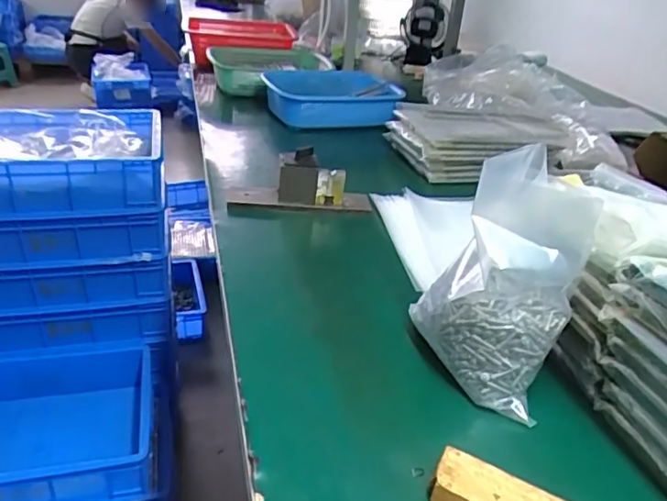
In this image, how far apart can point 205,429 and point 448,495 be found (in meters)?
1.066

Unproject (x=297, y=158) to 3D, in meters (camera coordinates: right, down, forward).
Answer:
(-0.051, -0.129, 0.785)

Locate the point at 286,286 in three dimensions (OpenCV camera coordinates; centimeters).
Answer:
(-5.3, 4.1, 63.2)

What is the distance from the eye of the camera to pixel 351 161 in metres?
1.142

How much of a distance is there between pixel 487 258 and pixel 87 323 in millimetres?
919

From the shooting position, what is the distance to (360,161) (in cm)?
113.7

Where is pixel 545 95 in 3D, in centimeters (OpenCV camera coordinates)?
(46.7, -34.0, 123.1)

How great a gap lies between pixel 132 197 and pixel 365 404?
71.3cm

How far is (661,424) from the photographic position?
449mm

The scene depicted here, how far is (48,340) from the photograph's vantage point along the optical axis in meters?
1.128

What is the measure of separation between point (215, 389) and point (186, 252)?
0.513 meters

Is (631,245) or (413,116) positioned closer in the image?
(631,245)

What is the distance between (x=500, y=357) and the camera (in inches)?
19.31

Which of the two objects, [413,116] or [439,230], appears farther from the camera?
[413,116]

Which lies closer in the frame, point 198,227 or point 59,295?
point 59,295

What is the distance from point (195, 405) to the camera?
1444 millimetres

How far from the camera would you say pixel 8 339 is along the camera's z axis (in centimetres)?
110.3

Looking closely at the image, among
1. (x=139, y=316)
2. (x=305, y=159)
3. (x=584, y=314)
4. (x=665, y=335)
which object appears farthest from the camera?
(x=139, y=316)

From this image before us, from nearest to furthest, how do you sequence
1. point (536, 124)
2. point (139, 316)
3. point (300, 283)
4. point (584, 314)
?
point (584, 314) < point (300, 283) < point (536, 124) < point (139, 316)

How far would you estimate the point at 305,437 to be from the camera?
45.2 centimetres

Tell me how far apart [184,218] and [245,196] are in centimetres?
129.1

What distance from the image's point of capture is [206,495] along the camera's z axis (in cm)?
117.0

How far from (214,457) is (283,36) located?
1.024 meters
